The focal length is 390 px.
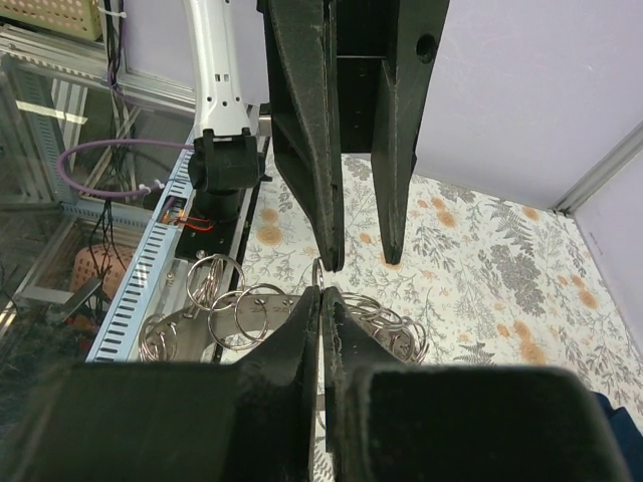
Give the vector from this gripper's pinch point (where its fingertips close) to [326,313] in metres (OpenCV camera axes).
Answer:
(0.001, 0.001, -0.036)

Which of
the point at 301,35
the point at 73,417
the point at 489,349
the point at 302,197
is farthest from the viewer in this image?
the point at 489,349

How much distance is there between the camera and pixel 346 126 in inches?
7.46

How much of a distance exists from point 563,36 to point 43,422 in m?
0.844

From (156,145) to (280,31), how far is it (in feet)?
1.955

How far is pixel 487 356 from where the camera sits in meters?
0.582

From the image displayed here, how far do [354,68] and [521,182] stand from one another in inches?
33.81

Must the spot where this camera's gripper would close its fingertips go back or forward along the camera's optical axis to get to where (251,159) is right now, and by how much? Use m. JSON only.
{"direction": "forward", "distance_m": 0.344}

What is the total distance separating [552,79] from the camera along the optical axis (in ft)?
2.353

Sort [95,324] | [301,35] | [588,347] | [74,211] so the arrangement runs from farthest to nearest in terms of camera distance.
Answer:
[588,347] → [74,211] → [95,324] → [301,35]

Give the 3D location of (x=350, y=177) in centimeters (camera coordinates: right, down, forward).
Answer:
(4.7, -12.9, 74.6)

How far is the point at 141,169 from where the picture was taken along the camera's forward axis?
61.7cm

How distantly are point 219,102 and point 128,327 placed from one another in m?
0.285

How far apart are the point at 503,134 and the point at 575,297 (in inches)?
13.86

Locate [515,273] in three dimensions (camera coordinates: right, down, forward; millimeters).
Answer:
(349, 51, 715)

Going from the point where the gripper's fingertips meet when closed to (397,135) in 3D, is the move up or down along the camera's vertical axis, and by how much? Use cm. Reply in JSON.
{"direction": "up", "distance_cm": 5.9}

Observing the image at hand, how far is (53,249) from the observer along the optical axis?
1.600 ft

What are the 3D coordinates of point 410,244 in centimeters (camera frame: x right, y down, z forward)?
(14.7, -0.2, 68.0)

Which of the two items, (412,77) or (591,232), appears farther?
(591,232)

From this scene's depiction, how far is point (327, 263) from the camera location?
0.147m

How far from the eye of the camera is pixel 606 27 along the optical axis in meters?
0.646

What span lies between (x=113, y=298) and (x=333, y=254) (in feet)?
1.383

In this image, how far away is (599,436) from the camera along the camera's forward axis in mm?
30

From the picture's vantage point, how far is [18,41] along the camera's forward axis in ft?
2.319

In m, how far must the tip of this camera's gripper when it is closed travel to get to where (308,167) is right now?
0.053

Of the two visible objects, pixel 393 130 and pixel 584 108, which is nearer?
pixel 393 130

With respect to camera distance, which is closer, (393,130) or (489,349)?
(393,130)
